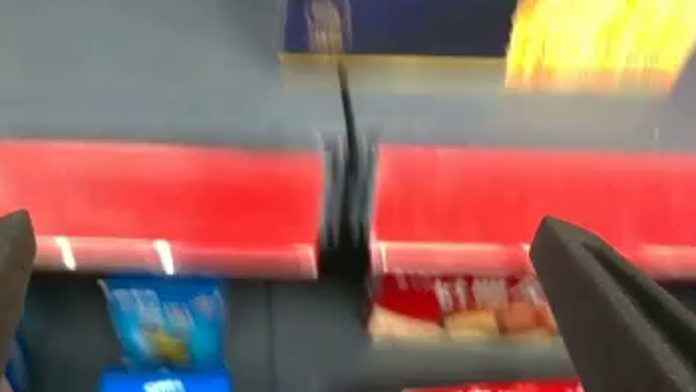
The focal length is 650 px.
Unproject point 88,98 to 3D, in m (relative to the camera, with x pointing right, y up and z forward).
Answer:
(-0.098, 0.037, 0.237)

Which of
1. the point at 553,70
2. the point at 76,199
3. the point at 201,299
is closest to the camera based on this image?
the point at 76,199

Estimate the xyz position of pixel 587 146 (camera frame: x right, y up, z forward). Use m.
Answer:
(0.086, 0.017, 0.257)

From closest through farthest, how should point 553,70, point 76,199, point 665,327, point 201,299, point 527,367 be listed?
point 665,327 < point 76,199 < point 553,70 < point 201,299 < point 527,367

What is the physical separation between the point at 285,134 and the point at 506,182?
84mm

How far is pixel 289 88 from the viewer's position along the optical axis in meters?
0.26

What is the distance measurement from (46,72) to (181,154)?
69mm

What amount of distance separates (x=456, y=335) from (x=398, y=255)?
1.416 ft

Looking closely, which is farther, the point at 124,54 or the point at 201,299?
the point at 201,299

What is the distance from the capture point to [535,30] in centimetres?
27.0

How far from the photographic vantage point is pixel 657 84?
0.944 ft

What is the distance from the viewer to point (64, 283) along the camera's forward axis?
623mm

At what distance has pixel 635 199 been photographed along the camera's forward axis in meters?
0.27

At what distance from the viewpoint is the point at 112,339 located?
0.60 metres

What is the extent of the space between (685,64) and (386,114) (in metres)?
0.14

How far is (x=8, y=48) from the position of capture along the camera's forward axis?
0.828 feet

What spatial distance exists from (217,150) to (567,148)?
0.419ft

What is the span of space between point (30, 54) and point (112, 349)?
0.41 meters

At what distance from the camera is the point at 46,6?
27.8 cm

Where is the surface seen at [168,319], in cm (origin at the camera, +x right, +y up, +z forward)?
(-15.3, -10.4, 53.1)

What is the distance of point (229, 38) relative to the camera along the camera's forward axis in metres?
0.28

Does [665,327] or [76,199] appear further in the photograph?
[76,199]

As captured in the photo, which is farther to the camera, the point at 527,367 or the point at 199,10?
the point at 527,367
